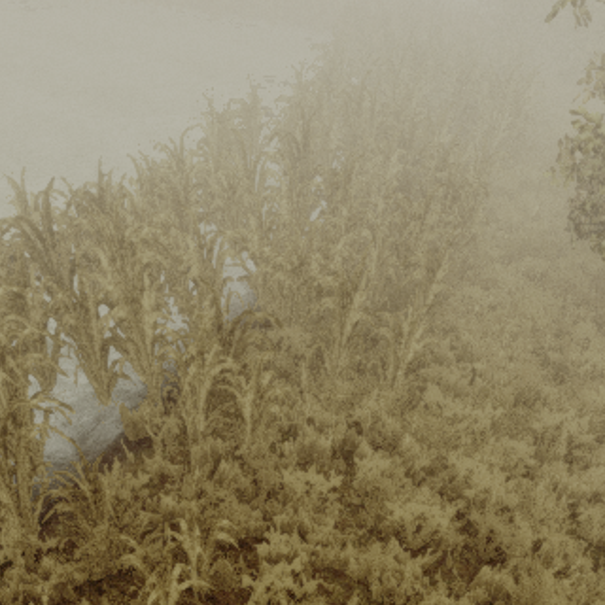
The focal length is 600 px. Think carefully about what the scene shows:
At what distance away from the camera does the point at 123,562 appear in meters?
4.53

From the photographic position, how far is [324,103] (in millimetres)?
13604

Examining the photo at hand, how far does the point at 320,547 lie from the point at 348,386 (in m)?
1.97

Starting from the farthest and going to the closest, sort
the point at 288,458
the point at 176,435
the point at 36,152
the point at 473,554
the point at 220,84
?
the point at 220,84 → the point at 36,152 → the point at 176,435 → the point at 288,458 → the point at 473,554

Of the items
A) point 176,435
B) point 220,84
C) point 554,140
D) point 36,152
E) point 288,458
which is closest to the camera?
point 288,458

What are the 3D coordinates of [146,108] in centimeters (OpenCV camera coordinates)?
(-440, -519, 1841)

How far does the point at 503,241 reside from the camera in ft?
36.4

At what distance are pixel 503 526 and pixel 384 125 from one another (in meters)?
9.72

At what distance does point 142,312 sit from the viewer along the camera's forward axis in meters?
6.46

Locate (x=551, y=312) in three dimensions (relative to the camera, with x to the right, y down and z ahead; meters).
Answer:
(3.51, 0.23, 8.73)

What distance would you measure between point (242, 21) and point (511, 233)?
73.2ft

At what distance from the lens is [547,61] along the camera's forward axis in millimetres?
25358

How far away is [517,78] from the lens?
1658cm

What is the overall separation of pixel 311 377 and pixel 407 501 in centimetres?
223

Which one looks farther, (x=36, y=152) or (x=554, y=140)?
(x=554, y=140)

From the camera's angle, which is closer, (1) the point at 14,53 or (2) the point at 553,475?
(2) the point at 553,475

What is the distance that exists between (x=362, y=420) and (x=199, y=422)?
1.72m

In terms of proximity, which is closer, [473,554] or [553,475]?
[473,554]

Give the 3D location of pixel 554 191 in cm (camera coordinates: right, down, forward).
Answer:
(521, -212, 1327)

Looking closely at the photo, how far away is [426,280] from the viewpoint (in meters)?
7.76

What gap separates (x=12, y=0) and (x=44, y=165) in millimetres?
18297

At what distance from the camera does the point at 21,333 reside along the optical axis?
5.15 meters

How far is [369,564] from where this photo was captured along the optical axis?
5.04 metres
